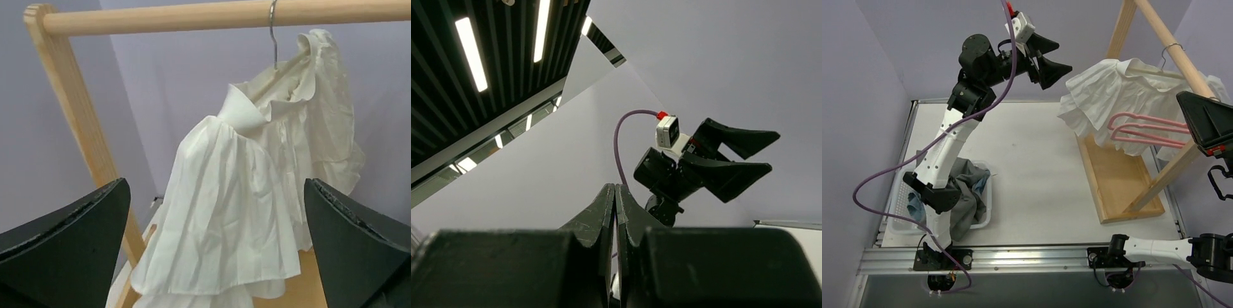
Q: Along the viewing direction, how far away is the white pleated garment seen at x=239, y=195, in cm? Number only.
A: 34.0
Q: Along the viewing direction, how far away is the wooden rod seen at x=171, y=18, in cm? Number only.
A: 38.6
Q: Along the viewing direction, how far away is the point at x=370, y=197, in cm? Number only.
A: 76.6
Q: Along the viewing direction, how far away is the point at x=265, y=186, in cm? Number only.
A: 34.2
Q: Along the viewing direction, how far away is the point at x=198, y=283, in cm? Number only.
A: 34.5
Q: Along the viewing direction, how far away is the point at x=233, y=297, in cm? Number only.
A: 40.9
